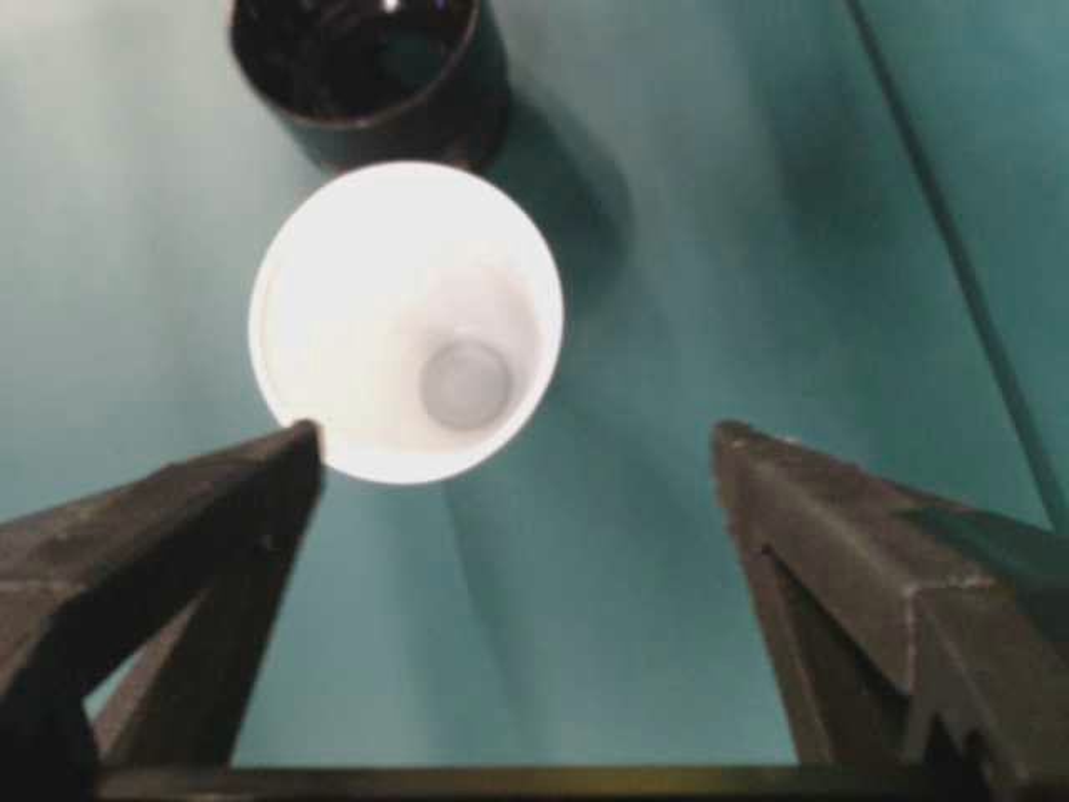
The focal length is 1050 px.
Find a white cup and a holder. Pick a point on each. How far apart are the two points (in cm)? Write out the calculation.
White cup: at (405, 323), depth ≈ 31.3 cm
Holder: at (371, 76), depth ≈ 33.7 cm
Offset in the image plane ≈ 8.5 cm
Depth offset = 33.7 − 31.3 = 2.4 cm
Straight-line distance = √(offset in the image plane² + depth offset²) = √(8.5² + 2.4²) = 8.8 cm
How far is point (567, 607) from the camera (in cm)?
30.9
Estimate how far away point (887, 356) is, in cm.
31.1
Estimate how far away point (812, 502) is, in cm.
8.9
